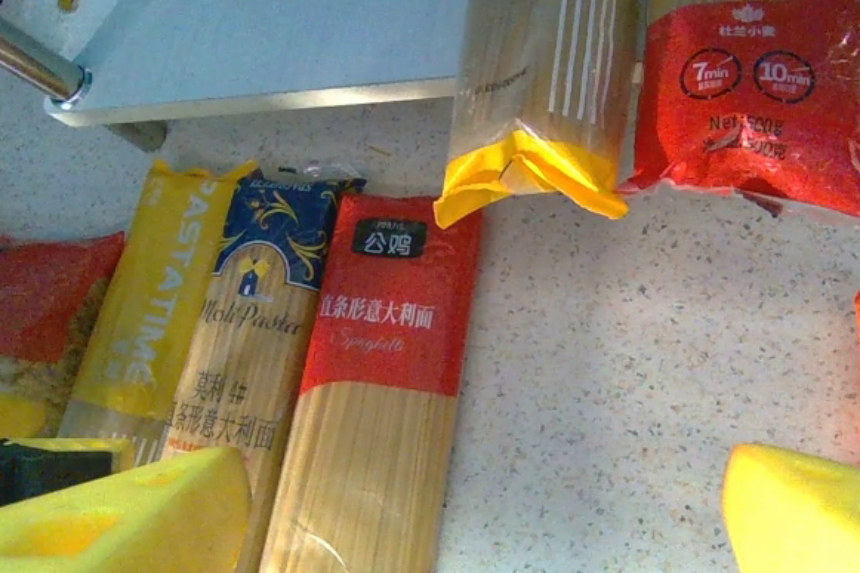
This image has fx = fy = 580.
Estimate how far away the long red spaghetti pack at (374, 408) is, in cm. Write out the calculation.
Real size ~ 7.8 cm
Edge pixels: (299, 395), (454, 423)
Size in the image = sqrt((454 - 299)**2 + (423 - 395)**2) = 158 px
Depth = focal length * real size / size in the image = 580 * 7.8 / 158 = 28.6 cm
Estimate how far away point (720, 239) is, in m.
0.281
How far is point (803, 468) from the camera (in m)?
0.079
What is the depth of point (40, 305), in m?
0.334
